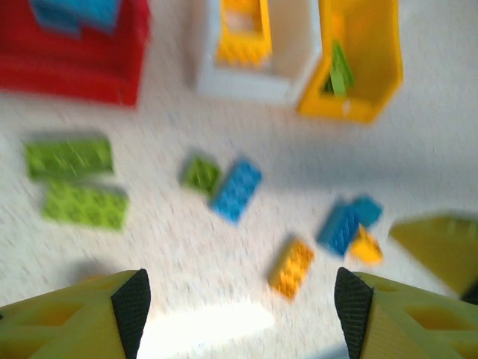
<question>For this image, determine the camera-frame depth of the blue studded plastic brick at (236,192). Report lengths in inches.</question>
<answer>12.0 in</answer>
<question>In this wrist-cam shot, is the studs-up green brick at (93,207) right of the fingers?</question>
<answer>Nope</answer>
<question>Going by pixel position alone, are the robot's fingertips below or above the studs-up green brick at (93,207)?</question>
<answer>Below</answer>
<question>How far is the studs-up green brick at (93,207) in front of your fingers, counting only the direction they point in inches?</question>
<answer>5.4 in</answer>
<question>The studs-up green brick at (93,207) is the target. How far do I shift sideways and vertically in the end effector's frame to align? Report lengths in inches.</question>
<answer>5.0 in left; 2.4 in down</answer>
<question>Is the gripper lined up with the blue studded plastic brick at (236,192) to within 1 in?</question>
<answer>Nope</answer>
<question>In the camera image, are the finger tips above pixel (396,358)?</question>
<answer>Yep</answer>
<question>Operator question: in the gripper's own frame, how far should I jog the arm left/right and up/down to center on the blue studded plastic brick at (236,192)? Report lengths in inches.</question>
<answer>0.3 in left; 3.1 in down</answer>
